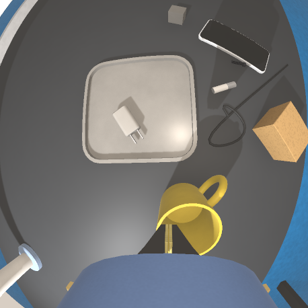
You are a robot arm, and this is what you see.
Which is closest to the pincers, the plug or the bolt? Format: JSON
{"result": "plug"}
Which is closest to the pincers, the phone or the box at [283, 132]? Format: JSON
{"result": "box"}
